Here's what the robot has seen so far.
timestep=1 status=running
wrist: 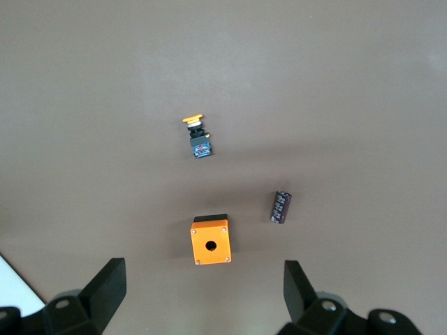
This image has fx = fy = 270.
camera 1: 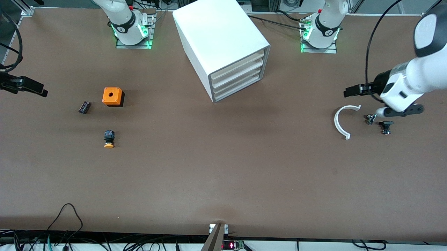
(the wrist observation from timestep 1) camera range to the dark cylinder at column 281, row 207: 54.3 cm
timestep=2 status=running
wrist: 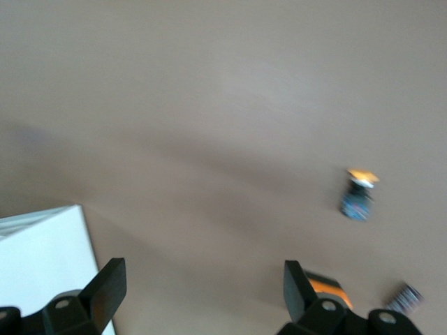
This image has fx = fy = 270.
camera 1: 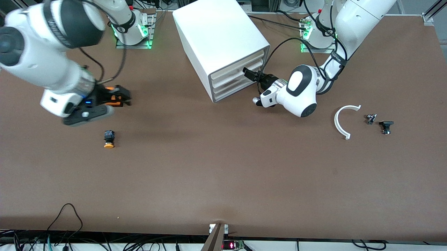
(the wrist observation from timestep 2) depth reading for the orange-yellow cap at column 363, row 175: 44.3 cm
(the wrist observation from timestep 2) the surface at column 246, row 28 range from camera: 44.0 cm
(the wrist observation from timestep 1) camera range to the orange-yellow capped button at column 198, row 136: 51.3 cm
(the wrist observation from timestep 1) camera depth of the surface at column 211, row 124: 53.0 cm
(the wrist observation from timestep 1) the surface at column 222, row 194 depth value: 56.4 cm
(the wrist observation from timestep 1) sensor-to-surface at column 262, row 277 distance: 60.9 cm
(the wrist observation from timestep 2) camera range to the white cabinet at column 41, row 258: 42.1 cm
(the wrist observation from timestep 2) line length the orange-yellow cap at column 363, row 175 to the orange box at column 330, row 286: 20.7 cm
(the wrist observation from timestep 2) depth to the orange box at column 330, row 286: 47.8 cm
